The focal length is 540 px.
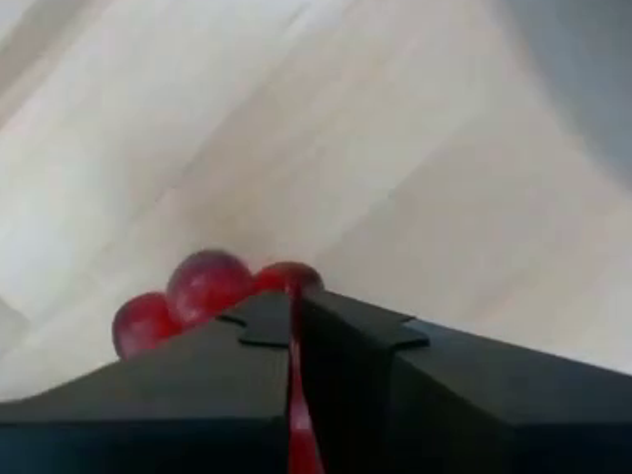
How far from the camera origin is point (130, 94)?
0.146 metres

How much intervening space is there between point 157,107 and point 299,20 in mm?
46

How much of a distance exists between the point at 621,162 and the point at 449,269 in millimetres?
57

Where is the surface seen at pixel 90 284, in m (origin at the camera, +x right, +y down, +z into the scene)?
(-0.069, 0.015, 0.159)

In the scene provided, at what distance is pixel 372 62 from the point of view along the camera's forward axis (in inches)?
6.00

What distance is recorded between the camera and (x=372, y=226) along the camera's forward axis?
166 mm

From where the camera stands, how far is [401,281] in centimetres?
17.1

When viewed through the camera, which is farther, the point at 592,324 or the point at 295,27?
the point at 592,324

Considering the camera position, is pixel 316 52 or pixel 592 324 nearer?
pixel 316 52

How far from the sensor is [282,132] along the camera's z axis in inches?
6.08

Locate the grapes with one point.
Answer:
(202, 284)

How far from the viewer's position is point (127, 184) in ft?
0.499

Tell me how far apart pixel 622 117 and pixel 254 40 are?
10.7 centimetres

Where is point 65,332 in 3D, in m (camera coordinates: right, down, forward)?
(-0.079, 0.030, 0.162)

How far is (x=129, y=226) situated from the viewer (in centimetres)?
15.5

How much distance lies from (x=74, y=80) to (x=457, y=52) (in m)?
0.107

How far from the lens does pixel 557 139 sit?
166 mm
